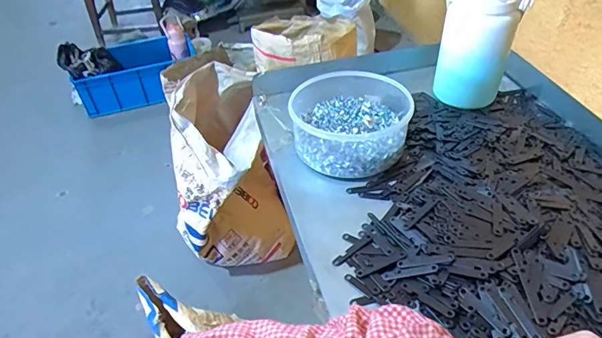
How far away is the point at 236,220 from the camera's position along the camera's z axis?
1.404 metres

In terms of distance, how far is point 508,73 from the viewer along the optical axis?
2.231 ft

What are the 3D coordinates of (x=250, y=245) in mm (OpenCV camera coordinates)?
(-162, 246, 1382)

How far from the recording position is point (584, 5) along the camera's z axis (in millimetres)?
1369

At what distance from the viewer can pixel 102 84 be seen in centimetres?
212.8

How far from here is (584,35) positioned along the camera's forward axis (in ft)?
4.529

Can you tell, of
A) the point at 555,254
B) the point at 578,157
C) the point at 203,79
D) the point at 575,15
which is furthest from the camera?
the point at 575,15

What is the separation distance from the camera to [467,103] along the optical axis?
0.617m

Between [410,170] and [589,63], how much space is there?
1212 millimetres

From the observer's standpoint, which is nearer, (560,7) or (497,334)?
(497,334)

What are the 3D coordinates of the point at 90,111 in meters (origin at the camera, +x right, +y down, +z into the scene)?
(-1.097, -0.298, 2.247)

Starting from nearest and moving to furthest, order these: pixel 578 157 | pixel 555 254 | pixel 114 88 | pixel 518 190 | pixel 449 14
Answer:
pixel 555 254
pixel 518 190
pixel 578 157
pixel 449 14
pixel 114 88

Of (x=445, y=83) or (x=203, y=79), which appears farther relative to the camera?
(x=203, y=79)

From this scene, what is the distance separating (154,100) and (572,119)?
2.138 meters

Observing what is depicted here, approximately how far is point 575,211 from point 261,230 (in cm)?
112.9

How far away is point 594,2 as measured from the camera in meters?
1.339

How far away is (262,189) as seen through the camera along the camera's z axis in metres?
1.420

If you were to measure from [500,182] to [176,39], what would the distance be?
7.361 ft

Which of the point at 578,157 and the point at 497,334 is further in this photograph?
the point at 578,157

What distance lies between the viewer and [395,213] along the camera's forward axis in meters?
0.468

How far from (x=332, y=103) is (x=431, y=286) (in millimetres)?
283

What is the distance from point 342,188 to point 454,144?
0.534ft

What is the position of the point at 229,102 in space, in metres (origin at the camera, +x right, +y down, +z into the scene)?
(-0.218, -0.202, 1.308)
